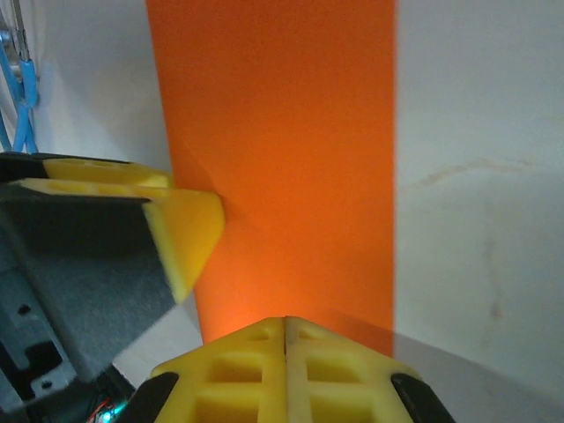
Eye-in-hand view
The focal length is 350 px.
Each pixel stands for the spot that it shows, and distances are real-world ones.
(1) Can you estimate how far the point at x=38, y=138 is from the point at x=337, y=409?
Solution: 395 millimeters.
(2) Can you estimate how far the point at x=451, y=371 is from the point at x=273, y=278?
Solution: 66 millimeters.
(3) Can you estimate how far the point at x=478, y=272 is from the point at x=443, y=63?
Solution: 48 millimeters.
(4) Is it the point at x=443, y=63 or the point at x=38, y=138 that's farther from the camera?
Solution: The point at x=38, y=138.
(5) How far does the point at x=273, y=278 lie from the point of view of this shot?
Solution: 133 millimeters.
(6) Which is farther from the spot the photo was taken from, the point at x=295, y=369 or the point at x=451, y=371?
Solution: The point at x=451, y=371.
